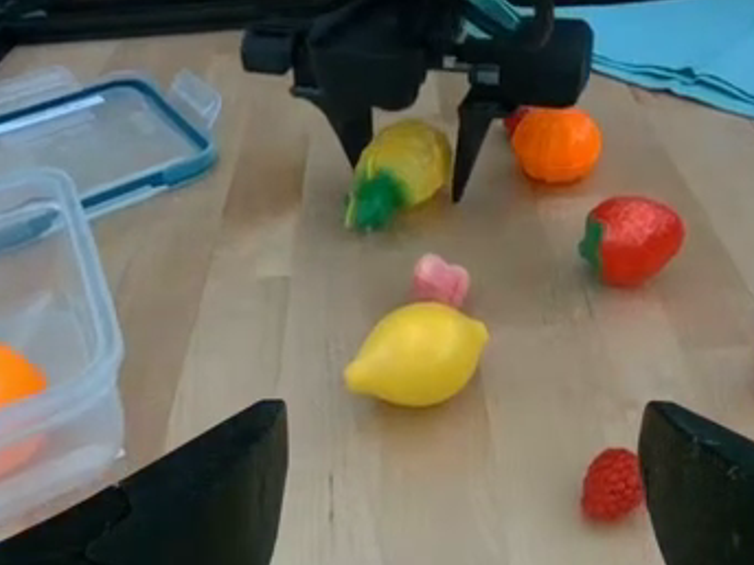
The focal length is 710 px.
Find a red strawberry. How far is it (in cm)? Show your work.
Location: (612, 489)
Edge pixels: (612, 450), (612, 520)
Size in pixels = 520 - 450 = 70 px
Physical size ≈ 2.6 cm
Distance = focal length × physical size / size in pixels = 710 × 2.6 / 70 = 26.4 cm
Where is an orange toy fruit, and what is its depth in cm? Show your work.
Location: (555, 136)
Edge pixels: (513, 143), (598, 148)
Size in pixels = √((598 - 513)² + (148 - 143)²) = 85 px
Physical size ≈ 5.0 cm
Distance = focal length × physical size / size in pixels = 710 × 5.0 / 85 = 41.8 cm
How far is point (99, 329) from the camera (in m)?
0.26
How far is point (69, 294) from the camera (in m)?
0.38
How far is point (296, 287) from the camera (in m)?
0.38
